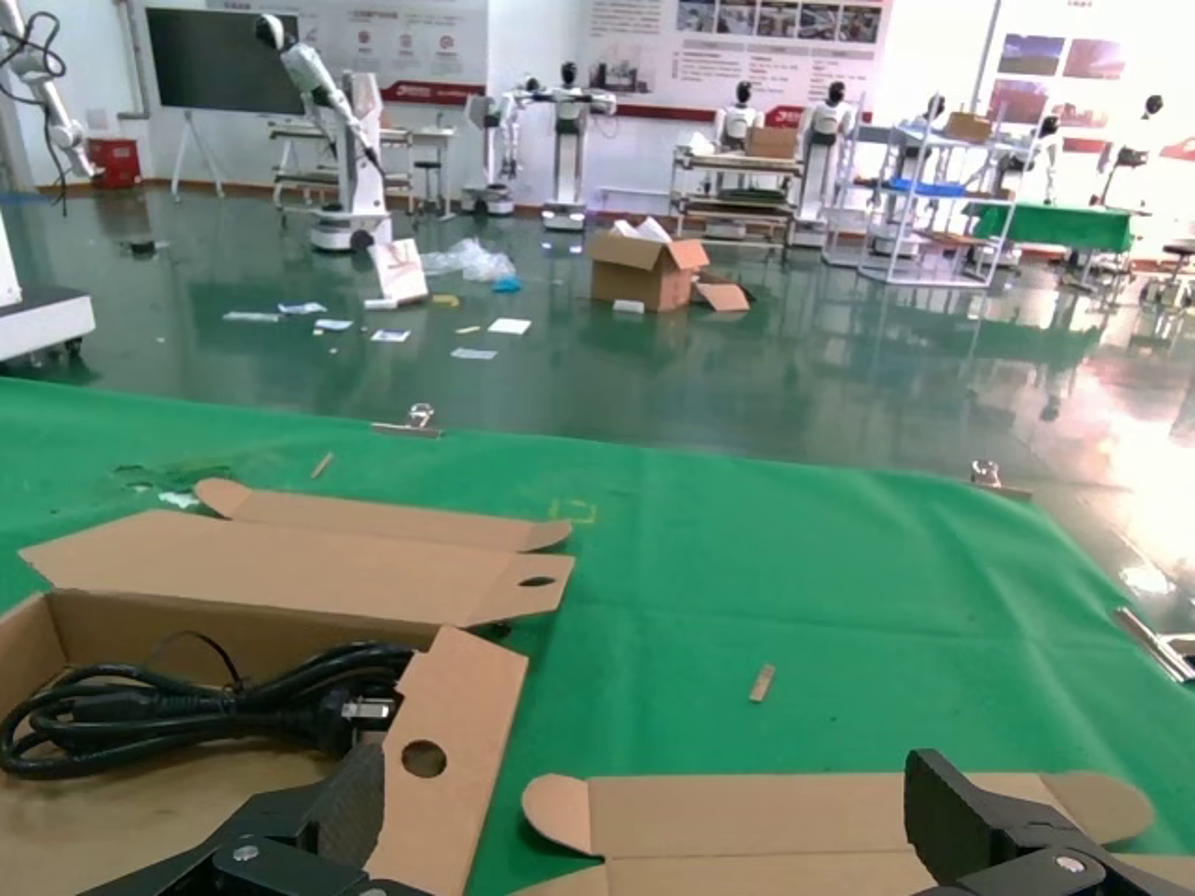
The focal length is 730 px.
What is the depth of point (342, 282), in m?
4.270
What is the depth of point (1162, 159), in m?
5.171
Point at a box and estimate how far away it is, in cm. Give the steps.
Location: (648, 271)
Edges: (592, 269), (691, 277)
Size in the image = sqrt((691 - 592)**2 + (277 - 269)**2) = 99 px
Real size ~ 56.8 cm
Depth = focal length * real size / size in the image = 730 * 56.8 / 99 = 418.8 cm
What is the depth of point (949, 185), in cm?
524.4
